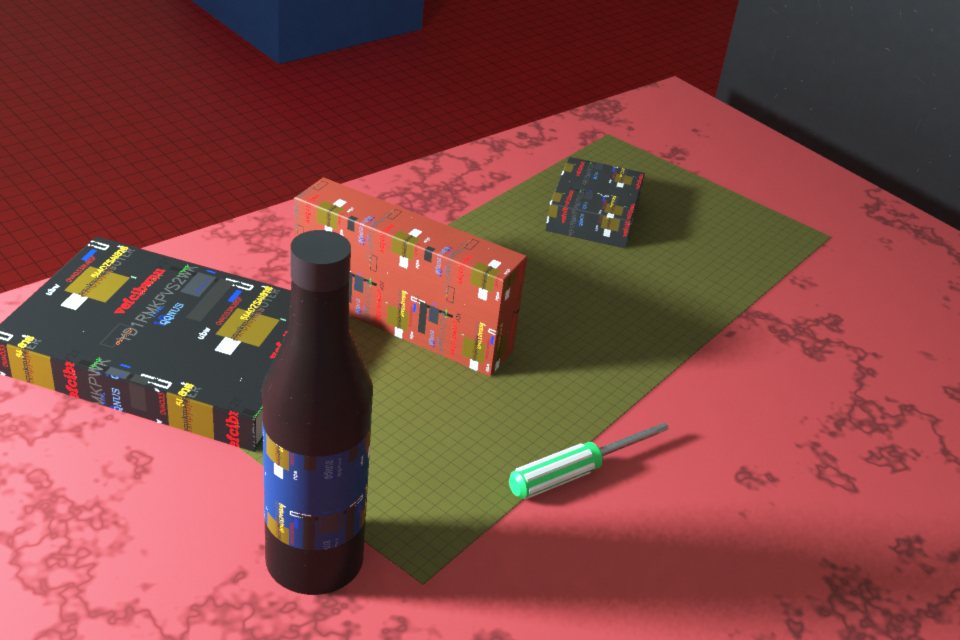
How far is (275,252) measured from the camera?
0.97m

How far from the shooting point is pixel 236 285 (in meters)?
0.88

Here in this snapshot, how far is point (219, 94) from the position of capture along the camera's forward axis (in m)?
2.76

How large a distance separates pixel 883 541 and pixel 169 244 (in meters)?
0.60

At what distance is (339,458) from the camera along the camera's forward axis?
63.6 cm

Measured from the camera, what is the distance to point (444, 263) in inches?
33.01

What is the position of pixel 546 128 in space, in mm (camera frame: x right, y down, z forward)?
(68, -195, 1194)

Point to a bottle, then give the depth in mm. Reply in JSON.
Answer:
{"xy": [316, 427], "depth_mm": 617}

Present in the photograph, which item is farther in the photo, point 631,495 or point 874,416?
point 874,416

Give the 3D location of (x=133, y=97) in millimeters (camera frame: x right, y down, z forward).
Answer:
(-799, -513, 2705)

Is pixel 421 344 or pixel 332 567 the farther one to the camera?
pixel 421 344

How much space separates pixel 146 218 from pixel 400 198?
4.575ft

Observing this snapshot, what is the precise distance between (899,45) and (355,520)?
0.83 m

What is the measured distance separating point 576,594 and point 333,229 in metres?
0.33

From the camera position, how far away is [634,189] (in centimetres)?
105.5

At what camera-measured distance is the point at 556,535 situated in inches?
29.80

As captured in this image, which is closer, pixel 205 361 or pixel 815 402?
pixel 205 361

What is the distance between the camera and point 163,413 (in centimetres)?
79.4
